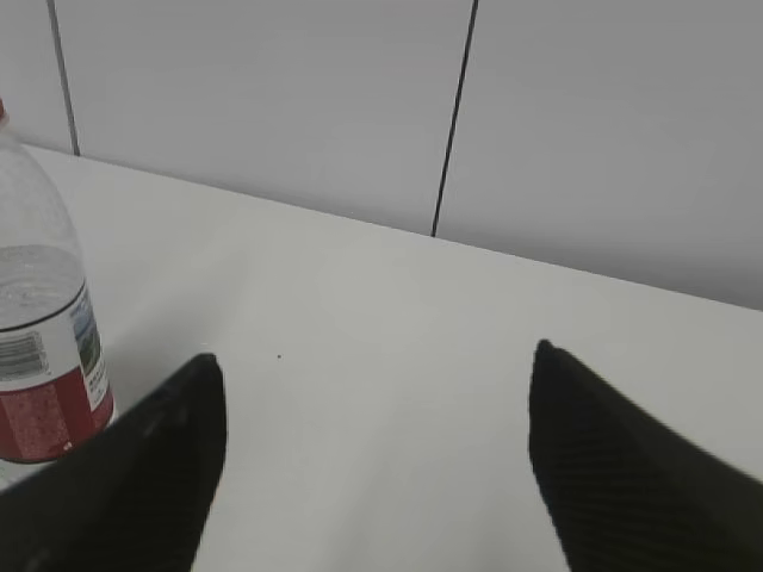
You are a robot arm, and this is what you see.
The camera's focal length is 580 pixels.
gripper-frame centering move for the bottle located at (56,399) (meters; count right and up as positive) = (-0.15, -0.10)
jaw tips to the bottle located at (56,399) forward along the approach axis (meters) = 0.13
